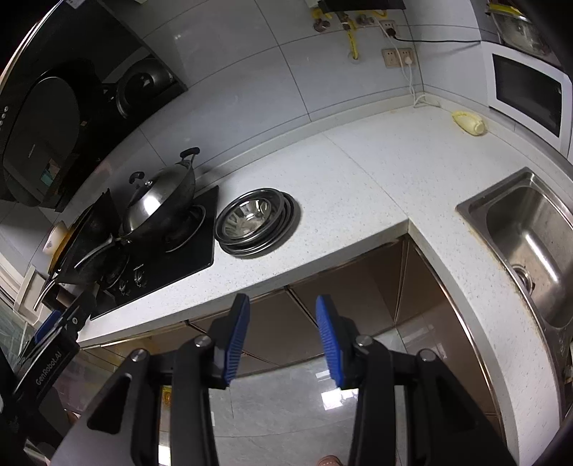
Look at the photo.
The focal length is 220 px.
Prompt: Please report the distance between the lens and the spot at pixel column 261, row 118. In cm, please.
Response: about 72.4 cm

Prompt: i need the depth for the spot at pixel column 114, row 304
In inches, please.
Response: about 23.2 in

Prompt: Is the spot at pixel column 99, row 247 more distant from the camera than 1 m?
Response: no

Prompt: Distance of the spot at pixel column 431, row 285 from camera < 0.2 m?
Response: no

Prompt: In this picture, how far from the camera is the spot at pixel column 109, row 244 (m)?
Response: about 0.487 m

